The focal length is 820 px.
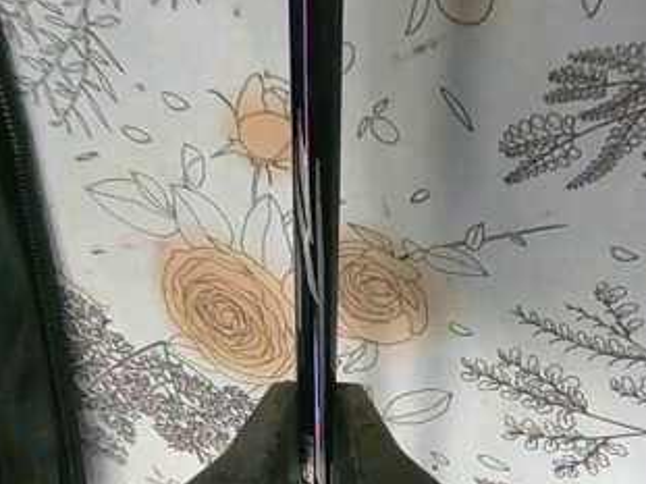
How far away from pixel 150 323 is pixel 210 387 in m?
0.023

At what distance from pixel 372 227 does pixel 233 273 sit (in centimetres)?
4.1

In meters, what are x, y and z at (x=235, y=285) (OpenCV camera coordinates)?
(-0.020, 0.010, 0.185)

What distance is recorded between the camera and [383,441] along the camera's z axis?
0.355 ft

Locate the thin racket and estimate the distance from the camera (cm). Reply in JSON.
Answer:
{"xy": [314, 167], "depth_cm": 12.3}

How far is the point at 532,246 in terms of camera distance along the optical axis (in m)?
0.140

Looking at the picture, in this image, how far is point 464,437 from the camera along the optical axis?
17.5 centimetres

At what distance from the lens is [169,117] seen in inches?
6.53

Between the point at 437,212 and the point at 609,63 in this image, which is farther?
the point at 437,212

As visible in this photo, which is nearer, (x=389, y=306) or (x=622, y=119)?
(x=622, y=119)

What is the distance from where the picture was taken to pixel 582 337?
14.6 centimetres

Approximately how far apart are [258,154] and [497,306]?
2.13 inches

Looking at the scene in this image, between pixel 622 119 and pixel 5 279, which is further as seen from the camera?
pixel 5 279

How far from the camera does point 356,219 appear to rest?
0.156m

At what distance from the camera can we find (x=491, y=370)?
0.528ft

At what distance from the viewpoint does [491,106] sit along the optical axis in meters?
0.130

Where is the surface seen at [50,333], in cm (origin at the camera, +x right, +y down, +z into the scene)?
(-7.8, 2.6, 23.1)

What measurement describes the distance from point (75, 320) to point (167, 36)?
0.338 ft
